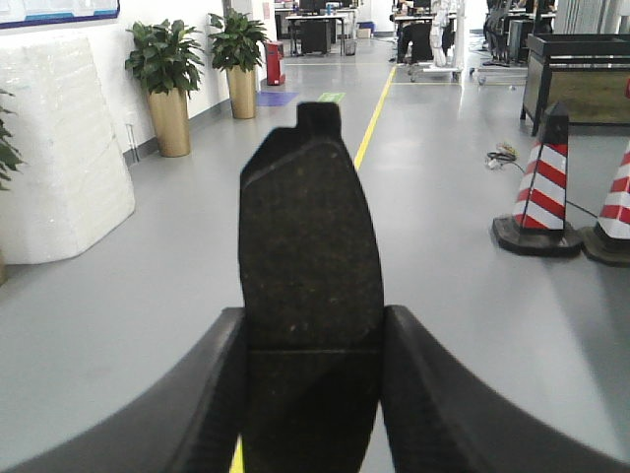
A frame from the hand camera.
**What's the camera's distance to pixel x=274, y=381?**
Depth: 12.1 centimetres.

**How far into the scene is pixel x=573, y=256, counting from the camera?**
Somewhere near 227.5 centimetres.

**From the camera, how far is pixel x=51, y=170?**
I'd estimate 223.6 centimetres.

